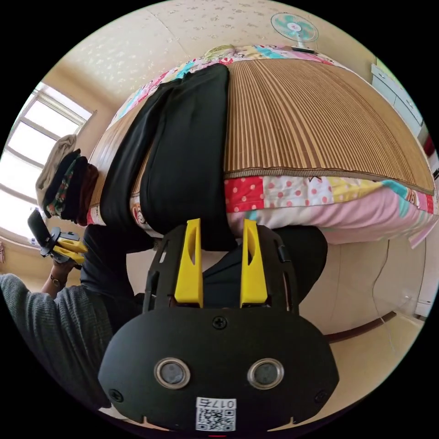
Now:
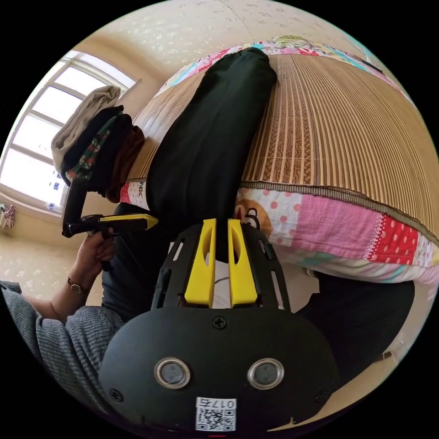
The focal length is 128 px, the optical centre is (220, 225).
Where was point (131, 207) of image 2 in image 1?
[94, 225]
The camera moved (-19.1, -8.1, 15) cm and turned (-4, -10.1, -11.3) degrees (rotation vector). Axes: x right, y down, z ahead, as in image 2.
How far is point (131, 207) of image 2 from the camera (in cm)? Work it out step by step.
Same point in image 1: (94, 225)
Lens distortion: too large to triangulate
Estimated depth ≈ 36.3 cm
